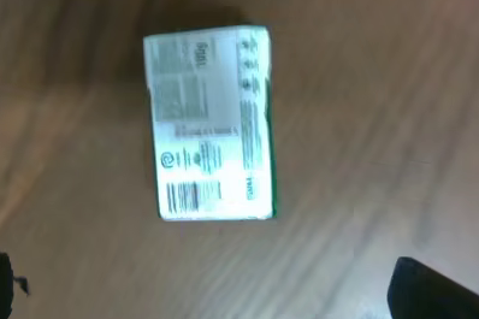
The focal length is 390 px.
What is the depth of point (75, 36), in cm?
21.2
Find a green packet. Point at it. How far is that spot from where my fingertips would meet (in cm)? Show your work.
Where the fingertips would meet: pixel (195, 287), depth ≈ 9.5 cm
Green packet: pixel (208, 65), depth ≈ 17.3 cm
Ahead = object depth - fingertip depth = 17.3 - 9.5 = 7.8 cm
Right of the fingertips ≈ 0.6 cm
Down from the fingertips ≈ -6.9 cm
Distance = sqrt(ahead^2 + right^2 + down^2) = sqrt(7.8^2 + 0.6^2 + (-6.9)^2) = 10.4 cm
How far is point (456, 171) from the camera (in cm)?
19.1
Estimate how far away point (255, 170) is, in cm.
17.4
